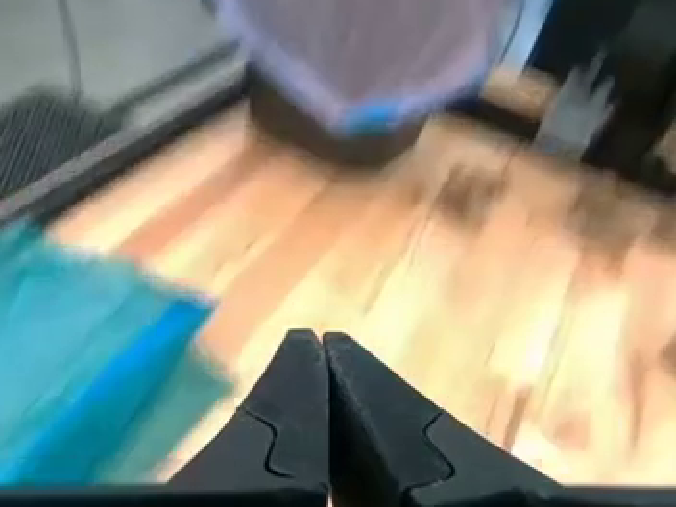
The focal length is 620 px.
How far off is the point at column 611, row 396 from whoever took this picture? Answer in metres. Somewhere near 0.460 metres.
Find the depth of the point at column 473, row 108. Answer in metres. About 0.748 metres from the camera.
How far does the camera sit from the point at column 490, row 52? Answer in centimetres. 50.1 centimetres or so.
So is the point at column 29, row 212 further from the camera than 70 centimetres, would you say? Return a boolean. False
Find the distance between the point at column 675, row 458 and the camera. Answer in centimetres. About 43.1 centimetres.
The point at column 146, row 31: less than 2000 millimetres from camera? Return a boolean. False
